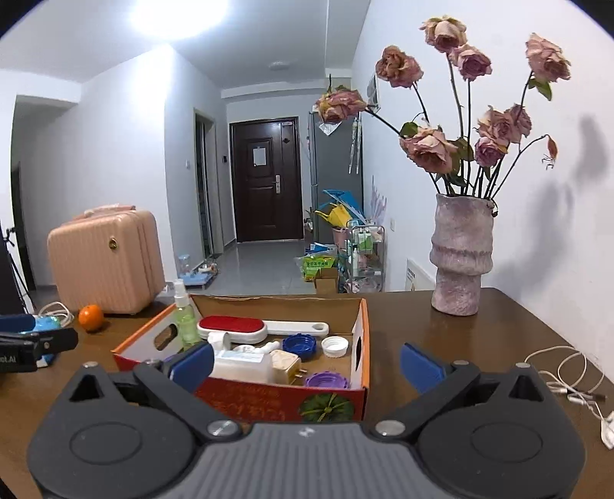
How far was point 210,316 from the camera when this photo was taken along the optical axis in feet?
1.641

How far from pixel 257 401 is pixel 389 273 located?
5.883ft

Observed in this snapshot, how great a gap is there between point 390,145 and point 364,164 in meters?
1.023

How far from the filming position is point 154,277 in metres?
0.612

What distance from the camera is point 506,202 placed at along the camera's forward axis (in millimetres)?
580

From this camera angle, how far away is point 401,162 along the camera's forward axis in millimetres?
1518

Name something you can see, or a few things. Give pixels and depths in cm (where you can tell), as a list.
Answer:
- blue lid [299,345]: 43.2 cm
- orange-rimmed cardboard box [268,399]: 27.1 cm
- red lint brush [231,326]: 46.6 cm
- beige plug [286,362]: 35.6 cm
- green spray bottle [184,319]: 40.5 cm
- purple lid [326,380]

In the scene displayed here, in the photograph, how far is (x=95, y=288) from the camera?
20.91 inches

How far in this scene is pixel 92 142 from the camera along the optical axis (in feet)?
7.376

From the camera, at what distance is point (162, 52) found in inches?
77.84

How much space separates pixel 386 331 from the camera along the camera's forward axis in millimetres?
488

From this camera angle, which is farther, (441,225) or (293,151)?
(293,151)

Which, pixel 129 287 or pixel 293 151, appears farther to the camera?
pixel 293 151

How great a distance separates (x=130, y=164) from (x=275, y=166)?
8.441 feet

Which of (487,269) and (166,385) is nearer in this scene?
(166,385)

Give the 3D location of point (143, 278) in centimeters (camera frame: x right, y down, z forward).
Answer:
(-36.9, 0.1, 56.3)

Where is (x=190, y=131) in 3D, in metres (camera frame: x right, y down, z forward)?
(-1.417, -1.765, 2.917)

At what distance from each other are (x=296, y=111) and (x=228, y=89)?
118.4cm
